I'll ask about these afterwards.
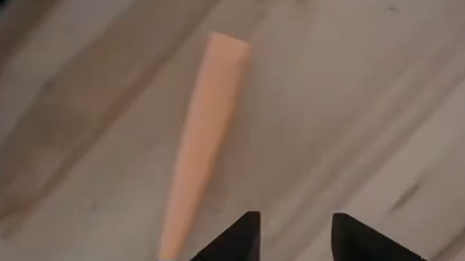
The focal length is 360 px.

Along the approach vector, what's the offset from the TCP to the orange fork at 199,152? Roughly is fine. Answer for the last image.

0.06 m forward.

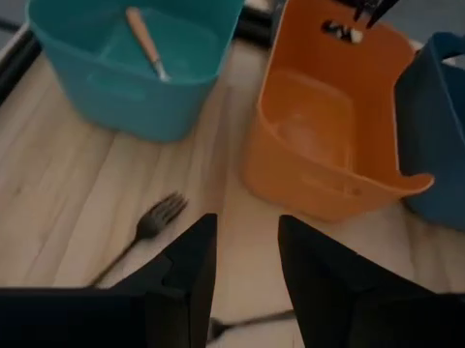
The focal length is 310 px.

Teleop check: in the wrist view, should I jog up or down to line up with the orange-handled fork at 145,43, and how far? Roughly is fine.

Roughly 0.08 m up.

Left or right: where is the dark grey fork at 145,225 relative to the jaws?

Left, that's it.

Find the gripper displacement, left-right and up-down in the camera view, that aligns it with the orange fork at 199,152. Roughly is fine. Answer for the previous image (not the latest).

Shift it 0.04 m left and 0.01 m up.

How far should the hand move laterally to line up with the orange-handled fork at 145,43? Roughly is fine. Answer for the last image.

About 0.12 m left, I think.

